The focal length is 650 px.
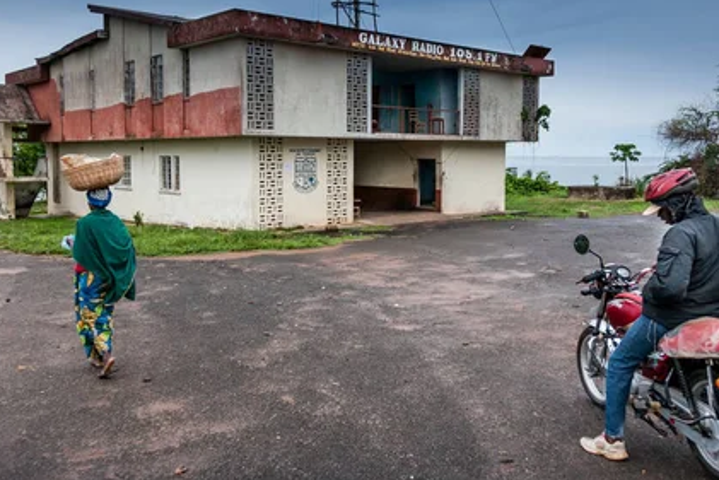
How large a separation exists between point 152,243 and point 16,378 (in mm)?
8664

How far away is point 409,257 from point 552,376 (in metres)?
6.96

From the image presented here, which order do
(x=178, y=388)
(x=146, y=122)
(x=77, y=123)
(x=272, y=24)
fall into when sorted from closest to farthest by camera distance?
(x=178, y=388)
(x=272, y=24)
(x=146, y=122)
(x=77, y=123)

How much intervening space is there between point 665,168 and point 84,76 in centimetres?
2380

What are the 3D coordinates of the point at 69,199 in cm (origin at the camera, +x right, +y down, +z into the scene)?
(-1104, -157, 2469)

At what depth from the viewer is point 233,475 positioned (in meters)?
3.77

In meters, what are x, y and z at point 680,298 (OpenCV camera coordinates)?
(1.69, 0.30, 3.47)

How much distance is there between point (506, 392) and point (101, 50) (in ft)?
62.7

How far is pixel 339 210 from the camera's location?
18059 mm

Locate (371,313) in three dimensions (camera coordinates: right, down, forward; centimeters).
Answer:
(14, 85, 766)

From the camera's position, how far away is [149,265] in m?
11.4

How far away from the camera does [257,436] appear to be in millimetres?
4291

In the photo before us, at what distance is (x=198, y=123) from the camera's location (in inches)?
649

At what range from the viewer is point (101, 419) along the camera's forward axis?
460 centimetres

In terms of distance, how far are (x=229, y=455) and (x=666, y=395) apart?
8.54 ft

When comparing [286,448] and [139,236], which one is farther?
[139,236]

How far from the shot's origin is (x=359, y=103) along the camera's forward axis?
57.9ft

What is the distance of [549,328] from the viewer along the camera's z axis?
6840 mm

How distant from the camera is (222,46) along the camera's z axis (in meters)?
15.6

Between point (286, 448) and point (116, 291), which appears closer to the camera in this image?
point (286, 448)

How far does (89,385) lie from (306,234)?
10642 millimetres

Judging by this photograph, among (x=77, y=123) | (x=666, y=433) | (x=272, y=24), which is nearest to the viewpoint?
(x=666, y=433)

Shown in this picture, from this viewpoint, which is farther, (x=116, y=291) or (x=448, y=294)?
(x=448, y=294)
